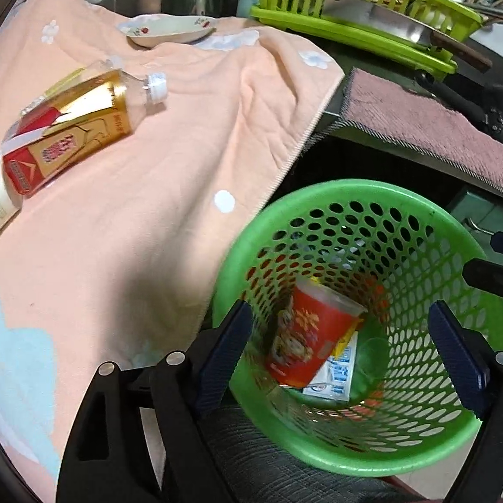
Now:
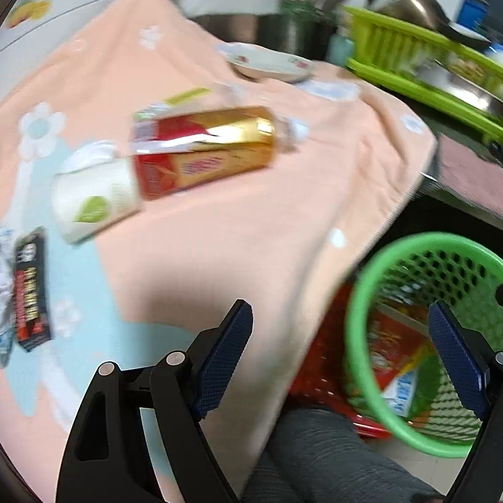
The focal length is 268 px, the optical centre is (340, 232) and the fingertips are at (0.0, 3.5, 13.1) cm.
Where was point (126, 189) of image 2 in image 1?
out of view
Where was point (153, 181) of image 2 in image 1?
[21, 178]
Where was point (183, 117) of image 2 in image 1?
[45, 103]
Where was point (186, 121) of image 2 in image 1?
[45, 107]
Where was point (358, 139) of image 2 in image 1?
[243, 84]
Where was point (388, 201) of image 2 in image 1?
[282, 149]
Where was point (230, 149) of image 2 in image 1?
[79, 123]
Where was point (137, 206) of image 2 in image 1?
[16, 207]
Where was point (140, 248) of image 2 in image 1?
[17, 250]
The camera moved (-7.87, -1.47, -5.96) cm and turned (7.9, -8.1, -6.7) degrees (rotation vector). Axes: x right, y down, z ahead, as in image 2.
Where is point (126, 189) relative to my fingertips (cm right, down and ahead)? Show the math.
In image 1: out of view, so can't triangulate
Estimated depth ≈ 17.1 cm
Right of the camera ≈ -18.2 cm
Down from the camera ≈ -3.7 cm
Offset = (right, down, depth) − fingertips = (-18.2, -3.7, 17.1) − (0.0, 3.5, 13.1) = (-18.2, -7.2, 4.0) cm
Is that point where the fingertips would close? no
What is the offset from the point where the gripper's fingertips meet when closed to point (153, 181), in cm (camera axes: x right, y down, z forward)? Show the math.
In image 1: (21, 178)
Lens distortion: too large to triangulate
Estimated depth ≈ 19.4 cm
Right of the camera ≈ -16.7 cm
Down from the camera ≈ -4.5 cm
Offset = (right, down, depth) − fingertips = (-16.7, -4.5, 19.4) − (0.0, 3.5, 13.1) = (-16.7, -8.0, 6.3) cm
Is that point where the fingertips would close? no
